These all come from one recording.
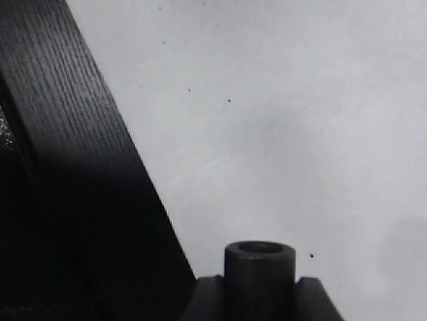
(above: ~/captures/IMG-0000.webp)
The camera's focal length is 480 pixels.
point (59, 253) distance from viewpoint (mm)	300
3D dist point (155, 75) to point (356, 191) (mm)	135
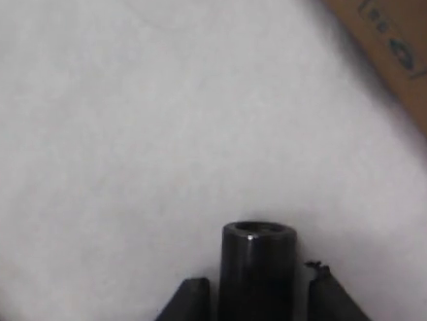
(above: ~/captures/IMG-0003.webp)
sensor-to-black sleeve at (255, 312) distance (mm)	109
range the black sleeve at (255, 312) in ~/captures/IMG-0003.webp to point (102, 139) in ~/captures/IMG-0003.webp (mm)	60
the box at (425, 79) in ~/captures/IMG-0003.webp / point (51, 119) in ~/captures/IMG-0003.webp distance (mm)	93
